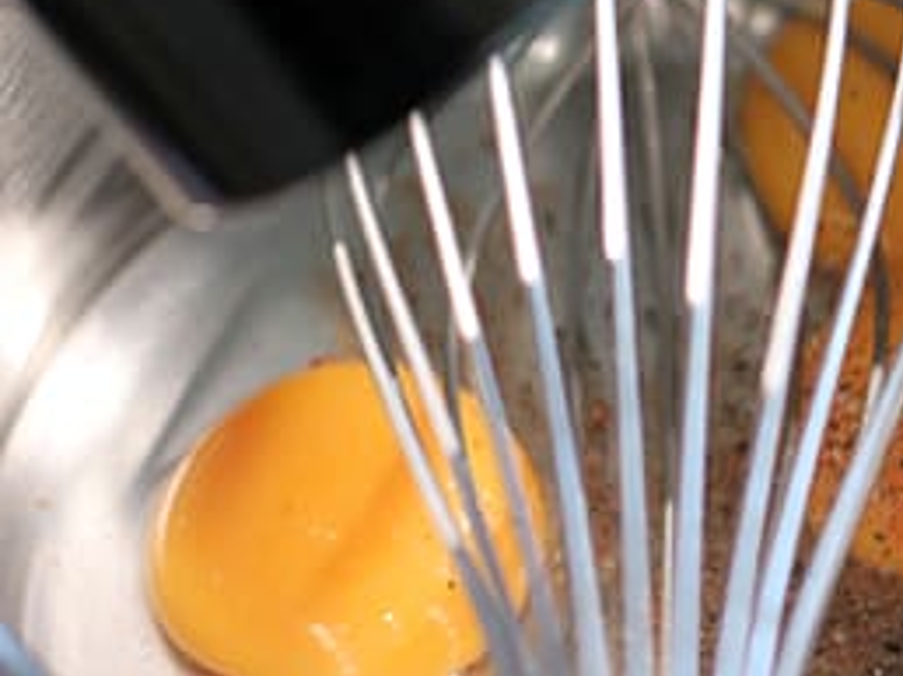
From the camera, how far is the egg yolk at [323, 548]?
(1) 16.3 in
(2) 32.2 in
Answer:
1
